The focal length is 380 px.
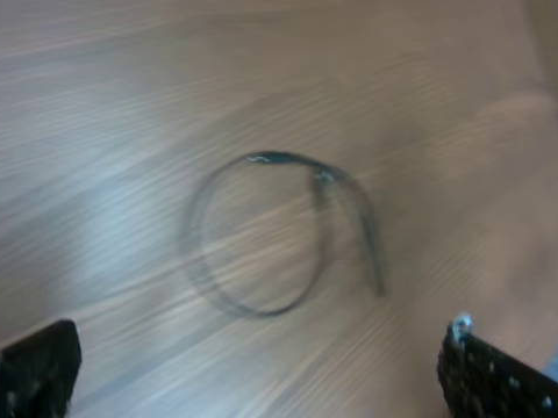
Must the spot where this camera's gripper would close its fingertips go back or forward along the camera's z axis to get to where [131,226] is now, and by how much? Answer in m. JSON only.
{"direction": "forward", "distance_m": 0.246}

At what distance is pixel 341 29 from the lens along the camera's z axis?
491mm

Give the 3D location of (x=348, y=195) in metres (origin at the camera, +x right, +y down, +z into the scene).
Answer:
(0.084, -0.016, 0.468)

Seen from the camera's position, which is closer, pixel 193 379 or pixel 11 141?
pixel 11 141

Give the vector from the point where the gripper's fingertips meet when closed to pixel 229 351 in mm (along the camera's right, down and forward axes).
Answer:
(-45, 108, 280)

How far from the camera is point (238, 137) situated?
404mm

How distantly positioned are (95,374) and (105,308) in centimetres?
5.6

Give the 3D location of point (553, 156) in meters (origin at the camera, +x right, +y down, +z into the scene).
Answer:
(0.511, -0.098, 0.717)

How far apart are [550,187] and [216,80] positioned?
0.642 metres

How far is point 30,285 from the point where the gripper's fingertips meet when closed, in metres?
0.285

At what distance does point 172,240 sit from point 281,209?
12.6cm

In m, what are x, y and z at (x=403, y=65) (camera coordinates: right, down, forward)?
(0.177, -0.204, 0.542)

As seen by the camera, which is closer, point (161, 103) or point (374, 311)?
point (161, 103)

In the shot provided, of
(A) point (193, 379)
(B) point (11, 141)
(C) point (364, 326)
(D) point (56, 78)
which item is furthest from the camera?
(C) point (364, 326)

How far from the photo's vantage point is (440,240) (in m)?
0.542

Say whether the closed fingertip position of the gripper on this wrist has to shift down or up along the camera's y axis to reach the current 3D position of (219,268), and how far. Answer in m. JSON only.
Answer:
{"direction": "down", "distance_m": 0.026}

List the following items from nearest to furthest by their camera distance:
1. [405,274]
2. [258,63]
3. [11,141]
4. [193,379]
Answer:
[11,141]
[193,379]
[258,63]
[405,274]

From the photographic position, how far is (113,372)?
1.054 feet

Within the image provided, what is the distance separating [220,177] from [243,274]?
10.4cm

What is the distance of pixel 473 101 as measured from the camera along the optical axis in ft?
2.009

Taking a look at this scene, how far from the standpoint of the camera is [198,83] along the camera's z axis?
388mm

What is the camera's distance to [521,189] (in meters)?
0.653

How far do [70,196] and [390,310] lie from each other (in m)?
0.387

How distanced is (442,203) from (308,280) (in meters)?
0.251

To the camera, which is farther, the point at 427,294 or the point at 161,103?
the point at 427,294

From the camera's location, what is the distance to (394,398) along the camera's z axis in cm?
47.3

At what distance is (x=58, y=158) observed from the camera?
0.317 metres
